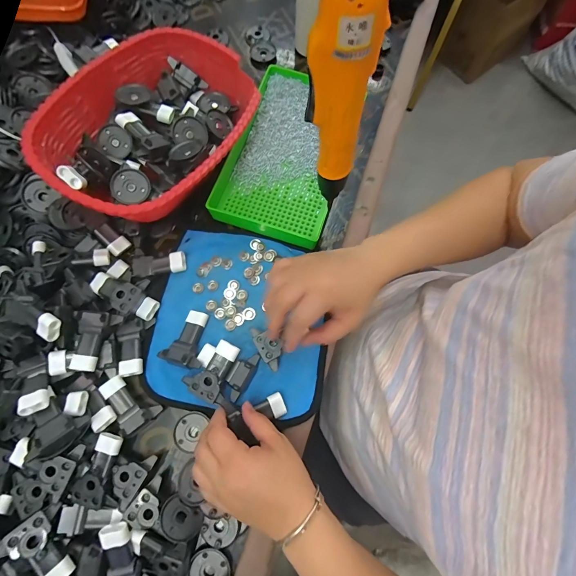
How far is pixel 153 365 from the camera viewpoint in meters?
0.37

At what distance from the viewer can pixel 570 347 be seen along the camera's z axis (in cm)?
18.7

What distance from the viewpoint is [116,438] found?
0.33 meters

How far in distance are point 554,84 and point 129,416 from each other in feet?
7.28

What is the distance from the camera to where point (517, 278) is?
236 millimetres

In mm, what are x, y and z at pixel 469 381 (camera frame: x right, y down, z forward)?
(133, 69, 231)

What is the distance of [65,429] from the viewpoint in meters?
0.30

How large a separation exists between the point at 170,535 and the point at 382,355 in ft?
0.92

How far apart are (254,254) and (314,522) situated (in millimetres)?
288

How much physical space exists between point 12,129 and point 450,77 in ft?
6.04

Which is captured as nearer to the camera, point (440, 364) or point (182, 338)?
point (440, 364)

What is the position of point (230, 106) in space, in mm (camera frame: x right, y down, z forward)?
(-82, -258, 446)

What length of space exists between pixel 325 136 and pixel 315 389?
0.26m

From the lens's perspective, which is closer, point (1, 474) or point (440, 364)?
point (440, 364)

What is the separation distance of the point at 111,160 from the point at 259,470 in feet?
1.25

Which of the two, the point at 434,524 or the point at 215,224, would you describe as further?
the point at 215,224

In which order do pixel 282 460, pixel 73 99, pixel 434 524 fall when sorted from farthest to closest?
1. pixel 73 99
2. pixel 282 460
3. pixel 434 524

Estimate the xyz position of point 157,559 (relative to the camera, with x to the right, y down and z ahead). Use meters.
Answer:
(-0.126, 0.261, 0.303)

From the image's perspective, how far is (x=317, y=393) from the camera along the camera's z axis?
1.190 ft

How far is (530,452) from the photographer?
186mm

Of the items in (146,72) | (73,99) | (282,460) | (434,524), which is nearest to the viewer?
(434,524)

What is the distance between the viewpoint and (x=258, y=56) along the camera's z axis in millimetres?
500

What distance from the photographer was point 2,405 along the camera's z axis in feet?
1.06
